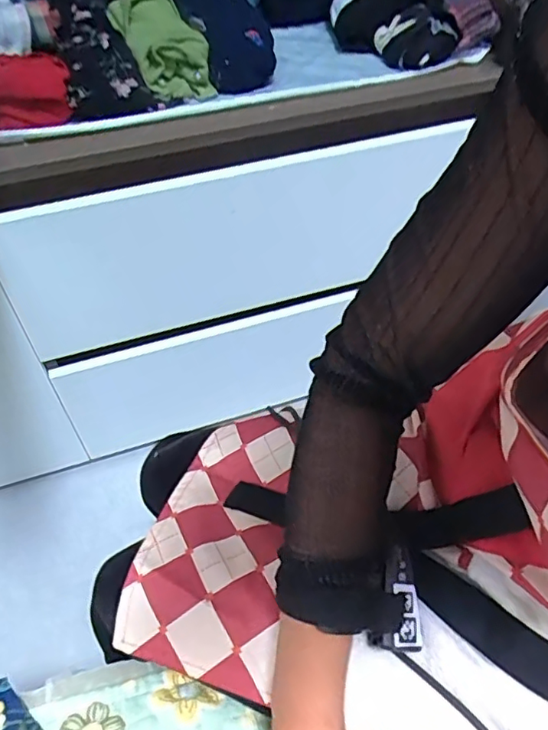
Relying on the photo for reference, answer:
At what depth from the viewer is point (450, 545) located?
1.266ft

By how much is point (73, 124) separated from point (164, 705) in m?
0.640

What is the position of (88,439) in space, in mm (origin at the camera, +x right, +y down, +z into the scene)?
(-340, 138, 1029)

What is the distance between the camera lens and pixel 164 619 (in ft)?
1.326

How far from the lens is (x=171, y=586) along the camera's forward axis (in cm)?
41.6

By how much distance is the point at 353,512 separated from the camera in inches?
12.65

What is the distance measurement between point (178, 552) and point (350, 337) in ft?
0.762

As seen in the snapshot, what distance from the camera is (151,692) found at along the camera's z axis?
16.83 inches

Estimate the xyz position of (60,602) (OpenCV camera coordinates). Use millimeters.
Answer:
(-357, 397, 921)

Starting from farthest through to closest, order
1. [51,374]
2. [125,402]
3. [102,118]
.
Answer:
[125,402] > [51,374] > [102,118]

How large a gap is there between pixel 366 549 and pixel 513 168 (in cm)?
21.5

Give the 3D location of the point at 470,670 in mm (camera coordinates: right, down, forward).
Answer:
(123, 191, 341)

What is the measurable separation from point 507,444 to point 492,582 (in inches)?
4.28

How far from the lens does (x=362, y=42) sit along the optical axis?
81.7 centimetres

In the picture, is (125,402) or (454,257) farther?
(125,402)

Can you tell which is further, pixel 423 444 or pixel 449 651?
pixel 423 444

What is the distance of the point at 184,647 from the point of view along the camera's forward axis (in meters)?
0.395

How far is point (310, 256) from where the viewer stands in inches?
39.01

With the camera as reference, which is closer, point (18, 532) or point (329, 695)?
point (329, 695)

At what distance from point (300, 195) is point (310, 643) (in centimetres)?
69.3

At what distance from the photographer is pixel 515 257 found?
24.8 cm

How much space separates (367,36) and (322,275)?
0.368 m

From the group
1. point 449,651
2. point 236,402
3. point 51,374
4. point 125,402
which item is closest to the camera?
point 449,651
